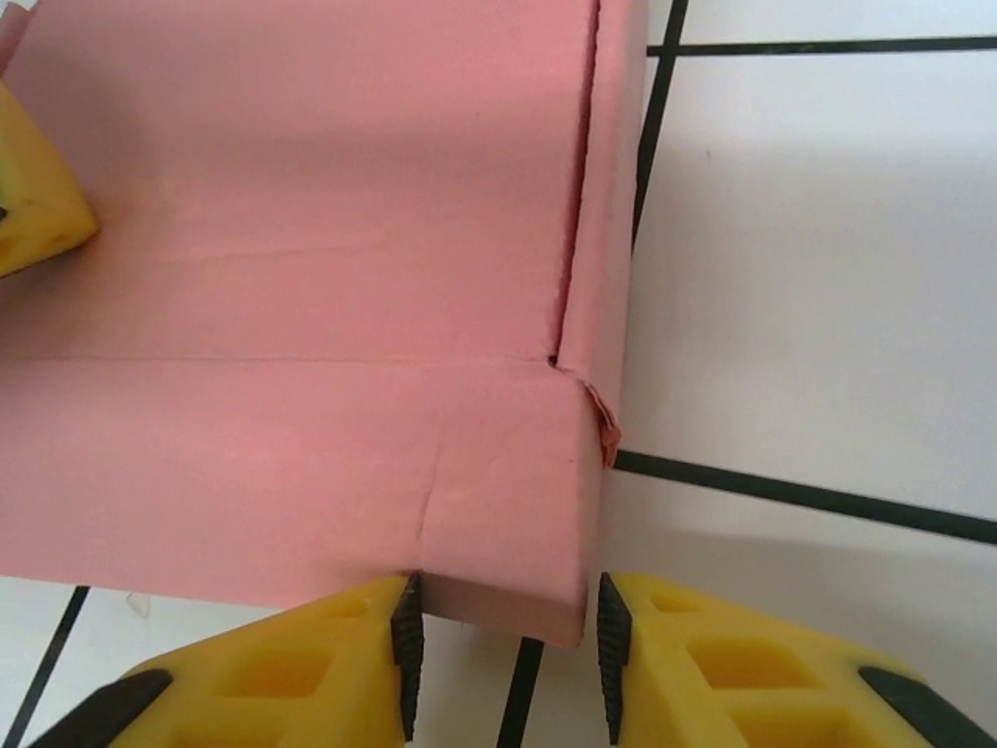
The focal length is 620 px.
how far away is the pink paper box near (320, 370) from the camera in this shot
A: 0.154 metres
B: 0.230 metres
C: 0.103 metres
C
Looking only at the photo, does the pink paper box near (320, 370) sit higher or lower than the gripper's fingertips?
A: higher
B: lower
A
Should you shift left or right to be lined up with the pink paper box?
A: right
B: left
B
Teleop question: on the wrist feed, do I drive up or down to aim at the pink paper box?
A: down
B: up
B
